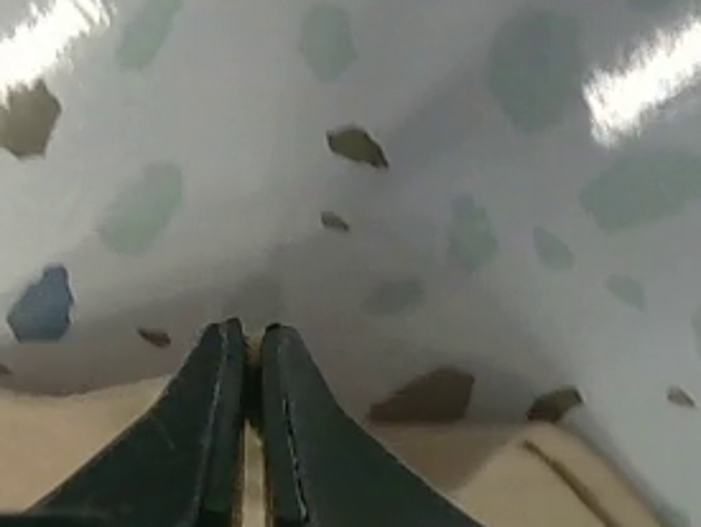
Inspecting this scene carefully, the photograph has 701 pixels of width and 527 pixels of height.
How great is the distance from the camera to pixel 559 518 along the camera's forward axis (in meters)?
0.19

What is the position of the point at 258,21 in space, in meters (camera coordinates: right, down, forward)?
(-0.014, -0.037, 0.153)

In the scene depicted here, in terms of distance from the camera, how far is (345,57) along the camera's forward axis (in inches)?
6.09

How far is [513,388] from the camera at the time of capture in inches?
7.14

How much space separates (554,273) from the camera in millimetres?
169

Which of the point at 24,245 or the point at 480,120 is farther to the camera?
the point at 24,245

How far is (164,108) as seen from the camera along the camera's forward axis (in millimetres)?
162

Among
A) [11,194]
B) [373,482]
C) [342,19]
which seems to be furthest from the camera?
[11,194]

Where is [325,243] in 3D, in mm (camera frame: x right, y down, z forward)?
(-5, -4, 171)

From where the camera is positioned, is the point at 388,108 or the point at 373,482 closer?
the point at 373,482

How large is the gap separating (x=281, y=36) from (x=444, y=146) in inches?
1.22

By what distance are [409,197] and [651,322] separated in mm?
46

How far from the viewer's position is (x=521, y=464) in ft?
0.60

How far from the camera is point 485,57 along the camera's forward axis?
0.15 meters

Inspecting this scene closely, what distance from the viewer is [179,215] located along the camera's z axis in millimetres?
171

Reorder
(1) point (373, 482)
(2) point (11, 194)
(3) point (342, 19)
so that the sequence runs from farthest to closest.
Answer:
1. (2) point (11, 194)
2. (3) point (342, 19)
3. (1) point (373, 482)

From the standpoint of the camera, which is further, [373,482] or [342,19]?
[342,19]

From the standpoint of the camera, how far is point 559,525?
0.19m

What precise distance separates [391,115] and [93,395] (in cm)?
8.1

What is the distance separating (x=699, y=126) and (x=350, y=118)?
53 millimetres

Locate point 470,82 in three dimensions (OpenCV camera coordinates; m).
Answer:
(0.018, -0.028, 0.155)
